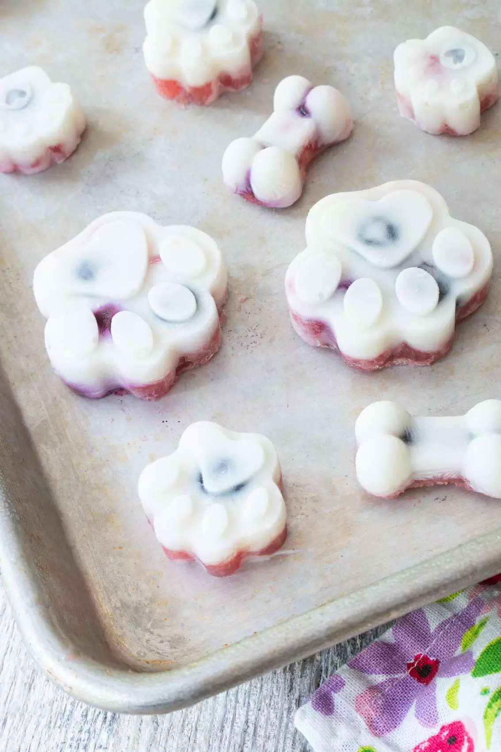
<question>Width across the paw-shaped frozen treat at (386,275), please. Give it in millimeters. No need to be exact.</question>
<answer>55</answer>
